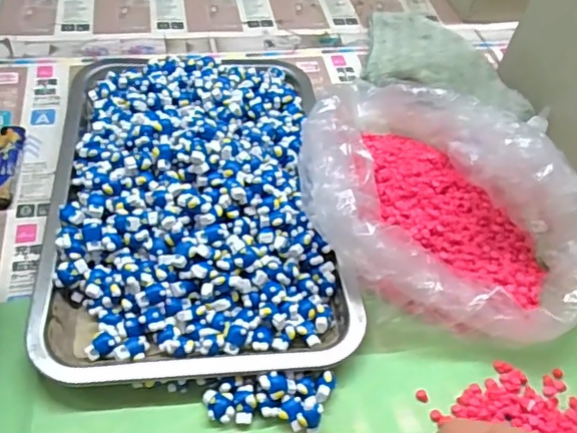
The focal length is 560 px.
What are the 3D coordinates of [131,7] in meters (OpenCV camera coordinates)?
(-0.168, -0.224, 0.597)

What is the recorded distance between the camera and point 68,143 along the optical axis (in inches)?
17.28

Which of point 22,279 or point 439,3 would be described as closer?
point 22,279

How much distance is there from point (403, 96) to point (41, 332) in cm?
33.3

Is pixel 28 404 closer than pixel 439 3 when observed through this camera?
Yes

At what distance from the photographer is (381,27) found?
60.7 centimetres

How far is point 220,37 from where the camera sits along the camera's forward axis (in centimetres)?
58.0

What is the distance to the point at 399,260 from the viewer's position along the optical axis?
35.6 centimetres

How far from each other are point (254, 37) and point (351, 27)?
0.108 metres

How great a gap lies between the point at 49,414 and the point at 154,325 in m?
0.078

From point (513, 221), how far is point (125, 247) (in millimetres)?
286

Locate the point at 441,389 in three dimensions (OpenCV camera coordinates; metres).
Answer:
(0.098, 0.111, 0.364)

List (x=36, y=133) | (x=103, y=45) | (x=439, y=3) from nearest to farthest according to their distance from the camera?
(x=36, y=133) → (x=103, y=45) → (x=439, y=3)

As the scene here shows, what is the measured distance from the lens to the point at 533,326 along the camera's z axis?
359 millimetres

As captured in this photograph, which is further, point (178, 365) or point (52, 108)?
point (52, 108)

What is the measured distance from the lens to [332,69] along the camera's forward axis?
22.40 inches

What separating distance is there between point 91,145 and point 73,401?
7.41 inches

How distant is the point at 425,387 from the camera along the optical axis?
362mm

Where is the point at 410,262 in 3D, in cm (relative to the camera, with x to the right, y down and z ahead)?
(7.7, 2.9, 35.6)

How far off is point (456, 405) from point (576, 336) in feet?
0.350

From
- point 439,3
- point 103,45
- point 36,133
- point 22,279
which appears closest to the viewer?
point 22,279

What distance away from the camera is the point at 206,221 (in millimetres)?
384

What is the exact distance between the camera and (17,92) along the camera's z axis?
49.8 centimetres
